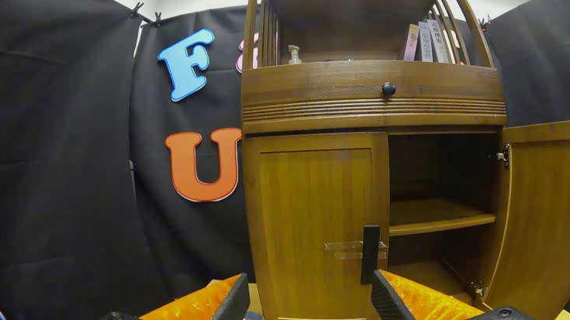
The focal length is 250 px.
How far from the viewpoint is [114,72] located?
738mm

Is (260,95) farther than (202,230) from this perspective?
No

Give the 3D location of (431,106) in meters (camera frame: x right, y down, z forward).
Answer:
(0.272, -0.118, 0.398)

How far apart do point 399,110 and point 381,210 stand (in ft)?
0.704

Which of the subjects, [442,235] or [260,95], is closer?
[260,95]

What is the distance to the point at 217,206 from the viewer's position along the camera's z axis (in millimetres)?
871

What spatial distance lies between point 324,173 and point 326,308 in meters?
0.351

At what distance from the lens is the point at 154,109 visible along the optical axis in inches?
34.32

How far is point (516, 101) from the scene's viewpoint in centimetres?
77.4

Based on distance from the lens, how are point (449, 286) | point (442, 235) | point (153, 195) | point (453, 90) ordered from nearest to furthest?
point (453, 90) < point (449, 286) < point (442, 235) < point (153, 195)

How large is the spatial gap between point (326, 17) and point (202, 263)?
1.148 metres

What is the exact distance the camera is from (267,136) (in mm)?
454

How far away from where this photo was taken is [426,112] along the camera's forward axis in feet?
1.315

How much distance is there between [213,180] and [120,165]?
0.366 metres

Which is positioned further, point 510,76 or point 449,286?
point 510,76

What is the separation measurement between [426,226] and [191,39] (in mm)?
1096

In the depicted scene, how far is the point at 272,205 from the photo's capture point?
46.0cm

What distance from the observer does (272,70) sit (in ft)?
1.504

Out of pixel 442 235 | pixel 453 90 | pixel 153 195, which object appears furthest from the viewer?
pixel 153 195

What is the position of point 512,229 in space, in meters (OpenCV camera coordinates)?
(0.452, 0.158, 0.322)

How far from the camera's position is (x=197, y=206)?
87.3 centimetres

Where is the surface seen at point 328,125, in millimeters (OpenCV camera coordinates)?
(77, -70, 433)

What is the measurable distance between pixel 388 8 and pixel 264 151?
2.226 feet
